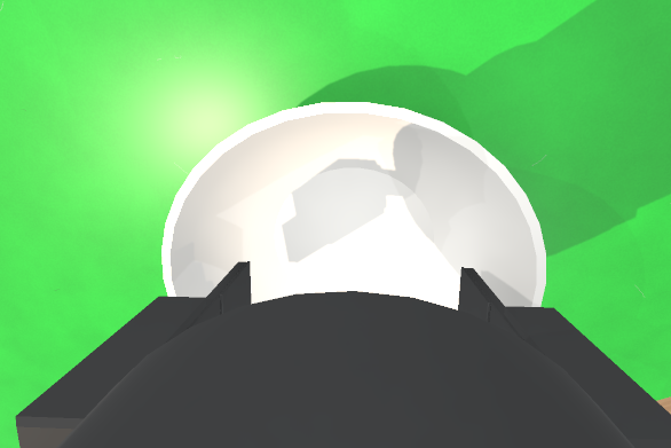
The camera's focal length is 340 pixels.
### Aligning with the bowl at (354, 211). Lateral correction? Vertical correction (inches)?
Left: 0.0 inches; up: 1.0 inches.

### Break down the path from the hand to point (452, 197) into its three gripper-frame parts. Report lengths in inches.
Right: 1.5 inches; up: 1.4 inches; forward: 0.2 inches.

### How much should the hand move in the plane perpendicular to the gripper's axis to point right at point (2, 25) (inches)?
Left: 5.2 inches; up: 3.9 inches.

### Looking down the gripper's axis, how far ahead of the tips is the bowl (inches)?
~0.7 inches.

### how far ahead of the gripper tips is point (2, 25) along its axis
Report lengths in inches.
~0.5 inches.

